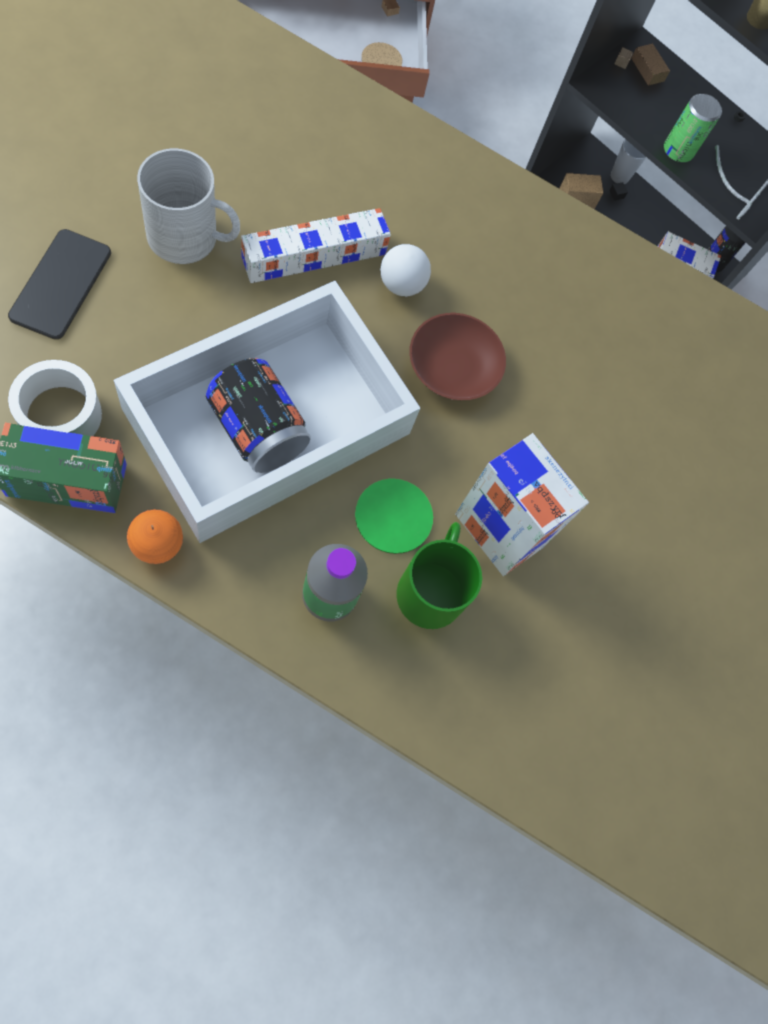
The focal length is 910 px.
Where along the depth axis is the ball at (405,270), counting from the camera, in inches? Just the number. 46.5
Can you estimate how far the ball at (405,270) is from the point at (294,260), in inches? Just the number. 5.8
From where this photo was taken, how far away is the bowl at (457,356), in inches? Just the number. 47.8
From this vantage point, how far off is the phone at (59,284), in inches? Just the number. 45.7
Which one is deeper in the image, the mug at (439,582) or the point at (375,799)? point at (375,799)
please estimate depth for the point at (403,542)
Use inches. Just the number. 43.9
